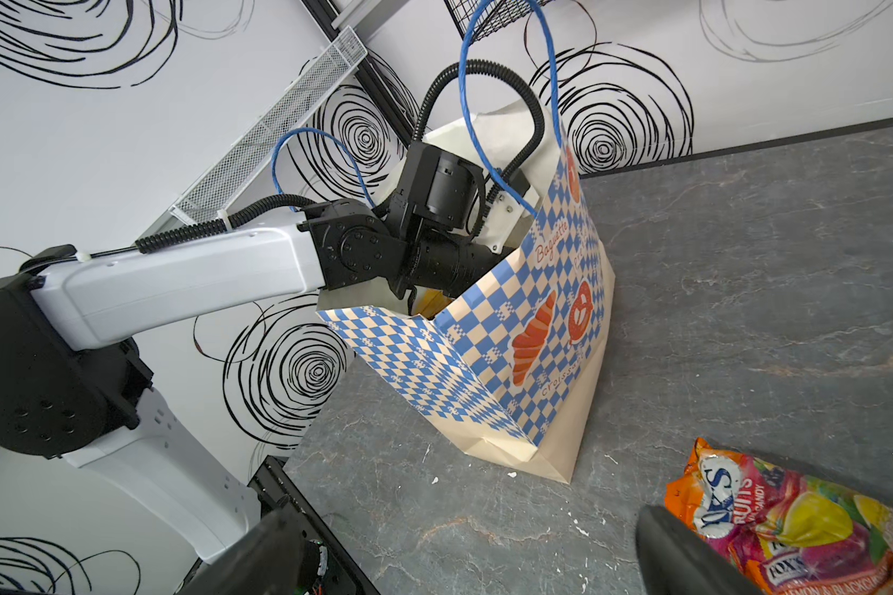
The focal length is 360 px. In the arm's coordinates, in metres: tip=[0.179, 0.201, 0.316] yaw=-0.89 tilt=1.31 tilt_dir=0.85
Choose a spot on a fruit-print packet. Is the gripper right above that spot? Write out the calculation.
Fruit-print packet: pixel (799, 535)
Going straight down, the gripper lands: below the picture
Error right in the picture ≈ 0.104 m
Error up in the picture ≈ 0.042 m
Picture right, in the arm's axes = (cos(yaw), sin(yaw)) = (cos(-0.89), sin(-0.89)) = (0.629, -0.777)
Picture up, in the arm's axes = (-sin(yaw), cos(yaw)) = (0.777, 0.629)
Move = error right * picture right + error up * picture up = 0.104 * (0.629, -0.777) + 0.042 * (0.777, 0.629) = (0.098, -0.054) m
New position = tip + move = (0.179, 0.201) + (0.098, -0.054) = (0.277, 0.147) m
Distance to move = sqrt(0.098^2 + (-0.054)^2) = 0.112 m
Lined up (within 0.02 m)? 0.112 >= 0.02, so no
